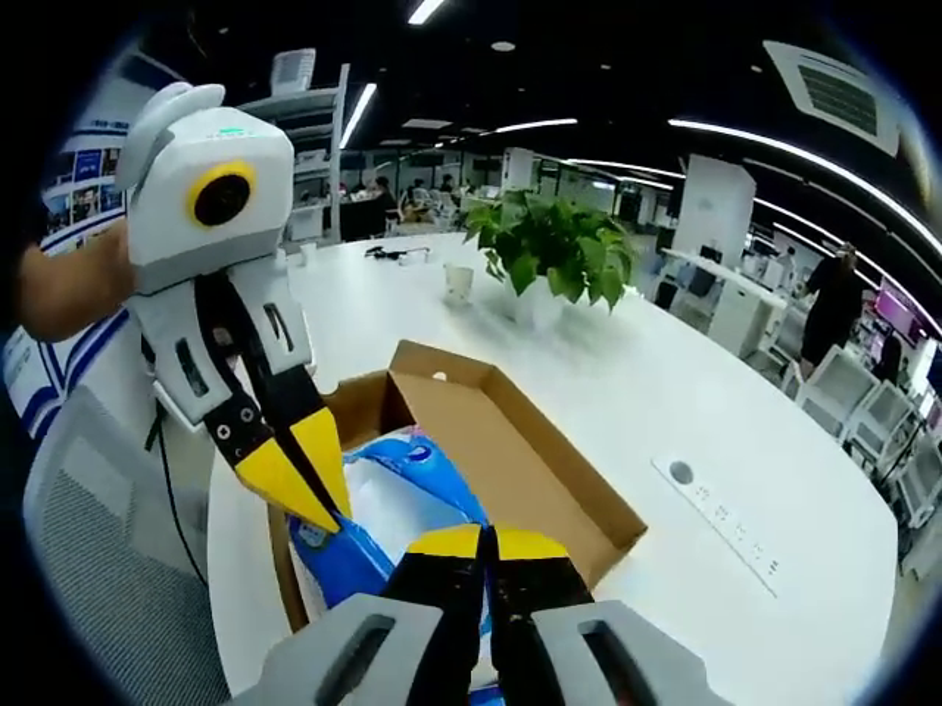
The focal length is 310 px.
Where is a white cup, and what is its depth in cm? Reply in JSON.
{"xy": [459, 278], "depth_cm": 72.1}
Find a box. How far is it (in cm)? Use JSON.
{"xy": [524, 471], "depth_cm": 32.4}
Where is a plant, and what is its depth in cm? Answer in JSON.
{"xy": [532, 236], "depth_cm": 52.8}
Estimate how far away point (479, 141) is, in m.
5.06
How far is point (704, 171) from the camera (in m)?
3.37
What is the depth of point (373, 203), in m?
2.33
